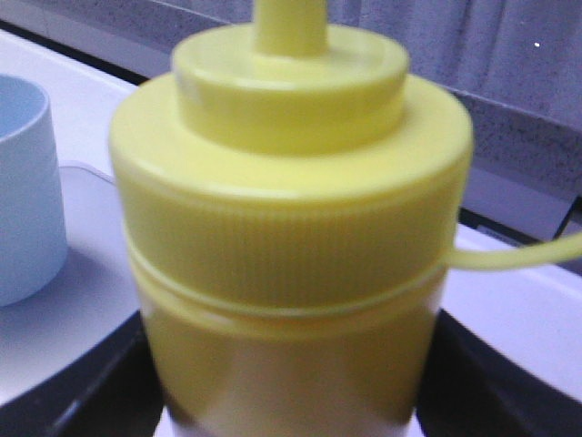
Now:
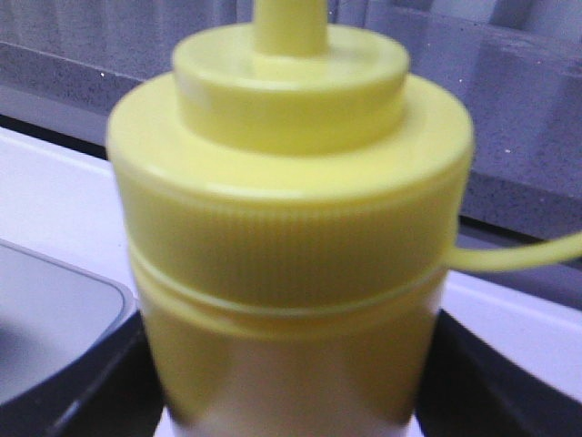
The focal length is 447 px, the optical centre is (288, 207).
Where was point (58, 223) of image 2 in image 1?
hidden
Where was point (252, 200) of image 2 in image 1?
moved
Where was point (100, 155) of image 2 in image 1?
hidden
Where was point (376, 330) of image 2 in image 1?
on the gripper
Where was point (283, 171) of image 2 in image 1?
moved
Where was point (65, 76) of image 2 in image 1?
[187, 30]
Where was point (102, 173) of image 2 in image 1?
hidden
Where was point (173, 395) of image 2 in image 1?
on the gripper
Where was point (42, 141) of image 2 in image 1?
hidden
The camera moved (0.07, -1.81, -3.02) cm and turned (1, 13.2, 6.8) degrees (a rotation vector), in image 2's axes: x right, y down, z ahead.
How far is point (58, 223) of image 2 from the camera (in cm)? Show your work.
In image 1: hidden, so can't triangulate
Estimated depth ≈ 36.0 cm
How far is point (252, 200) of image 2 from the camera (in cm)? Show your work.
In image 1: it moved, so can't triangulate
Estimated depth ≈ 5.3 cm
